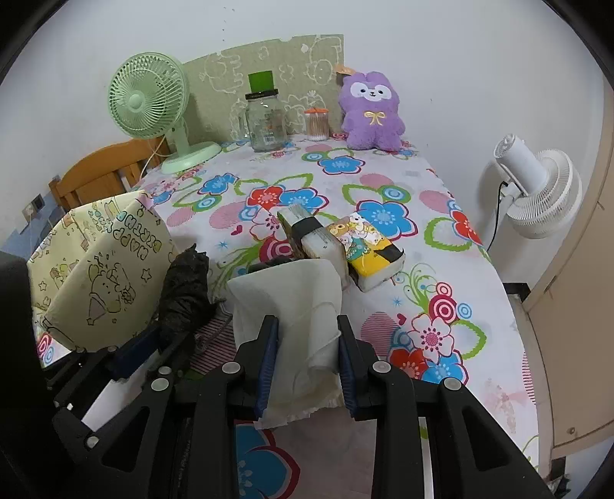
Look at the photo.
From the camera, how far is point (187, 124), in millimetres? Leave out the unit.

562

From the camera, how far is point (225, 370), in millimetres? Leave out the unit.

75

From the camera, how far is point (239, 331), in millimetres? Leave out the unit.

134

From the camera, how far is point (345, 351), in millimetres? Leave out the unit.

90

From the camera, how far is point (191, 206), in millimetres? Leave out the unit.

341

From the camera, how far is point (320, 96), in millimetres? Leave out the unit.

494

